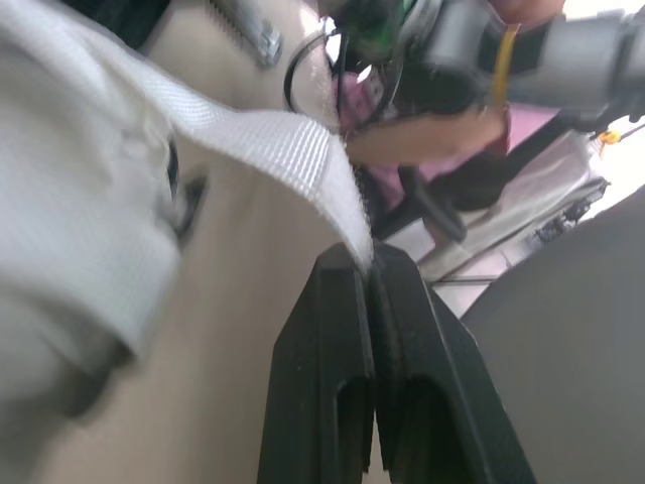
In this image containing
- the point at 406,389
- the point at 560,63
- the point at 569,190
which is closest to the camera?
the point at 406,389

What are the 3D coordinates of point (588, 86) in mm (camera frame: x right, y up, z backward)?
(172, 100, -257)

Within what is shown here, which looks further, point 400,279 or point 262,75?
point 262,75

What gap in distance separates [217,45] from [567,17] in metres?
0.255

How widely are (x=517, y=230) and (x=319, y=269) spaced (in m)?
1.120

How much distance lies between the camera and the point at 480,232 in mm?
1059

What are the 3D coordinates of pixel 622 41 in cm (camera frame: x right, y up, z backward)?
(18.4, 12.2, -24.4)

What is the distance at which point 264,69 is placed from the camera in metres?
0.367

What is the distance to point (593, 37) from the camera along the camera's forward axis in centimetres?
25.0

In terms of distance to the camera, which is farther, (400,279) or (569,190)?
(569,190)

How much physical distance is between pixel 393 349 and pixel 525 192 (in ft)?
3.493

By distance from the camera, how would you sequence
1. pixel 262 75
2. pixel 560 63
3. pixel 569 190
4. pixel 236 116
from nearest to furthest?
pixel 236 116
pixel 560 63
pixel 262 75
pixel 569 190

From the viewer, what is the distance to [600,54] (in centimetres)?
24.9

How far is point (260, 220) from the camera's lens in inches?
10.19

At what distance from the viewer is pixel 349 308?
2.56 inches

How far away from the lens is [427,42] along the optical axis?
27.0cm

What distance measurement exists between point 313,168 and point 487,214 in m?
1.044

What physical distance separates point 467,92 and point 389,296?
0.262 metres

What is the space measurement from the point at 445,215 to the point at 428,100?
579 millimetres

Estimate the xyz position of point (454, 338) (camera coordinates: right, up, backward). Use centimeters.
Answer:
(2.0, -1.6, -6.3)

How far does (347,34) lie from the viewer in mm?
286

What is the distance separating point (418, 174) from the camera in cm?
83.8

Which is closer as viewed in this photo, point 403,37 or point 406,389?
point 406,389
